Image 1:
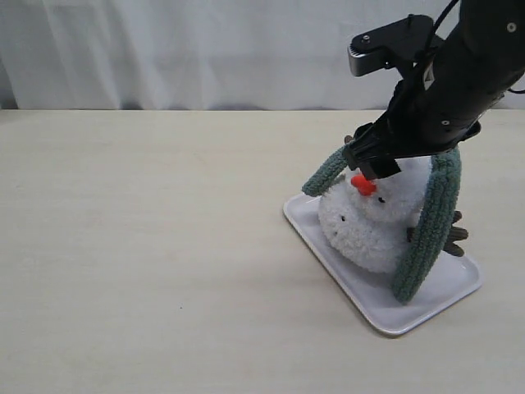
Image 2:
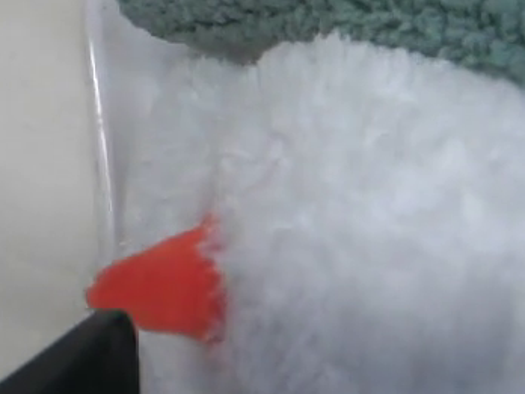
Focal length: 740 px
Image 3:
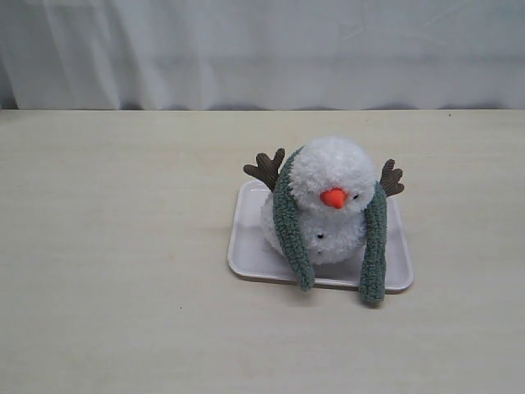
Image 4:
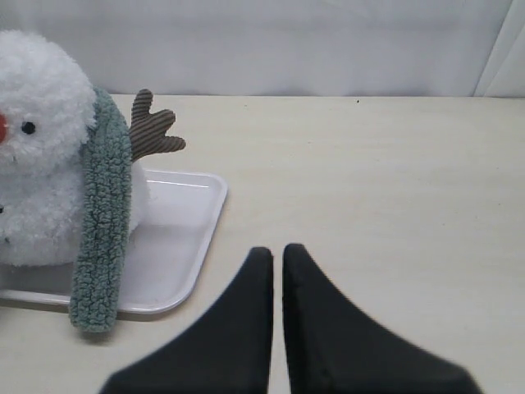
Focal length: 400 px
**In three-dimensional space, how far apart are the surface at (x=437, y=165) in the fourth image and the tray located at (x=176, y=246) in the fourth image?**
about 0.333 meters

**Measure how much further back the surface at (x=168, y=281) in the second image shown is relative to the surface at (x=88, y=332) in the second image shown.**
about 0.034 meters

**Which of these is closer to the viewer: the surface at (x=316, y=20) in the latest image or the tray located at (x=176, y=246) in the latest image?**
the tray located at (x=176, y=246) in the latest image

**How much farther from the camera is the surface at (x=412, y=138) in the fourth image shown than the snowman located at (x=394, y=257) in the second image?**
0.436 meters

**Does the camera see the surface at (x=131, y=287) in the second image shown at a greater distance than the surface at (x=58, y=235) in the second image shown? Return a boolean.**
false

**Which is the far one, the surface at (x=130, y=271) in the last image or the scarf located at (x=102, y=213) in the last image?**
the surface at (x=130, y=271) in the last image

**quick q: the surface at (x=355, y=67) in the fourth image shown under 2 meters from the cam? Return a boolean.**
true

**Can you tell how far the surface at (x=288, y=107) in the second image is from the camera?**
about 0.145 meters

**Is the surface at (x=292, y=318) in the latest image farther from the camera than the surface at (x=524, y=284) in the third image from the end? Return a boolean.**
false

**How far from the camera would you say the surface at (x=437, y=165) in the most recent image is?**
about 0.505 meters

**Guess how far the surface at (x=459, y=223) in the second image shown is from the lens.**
about 0.130 meters

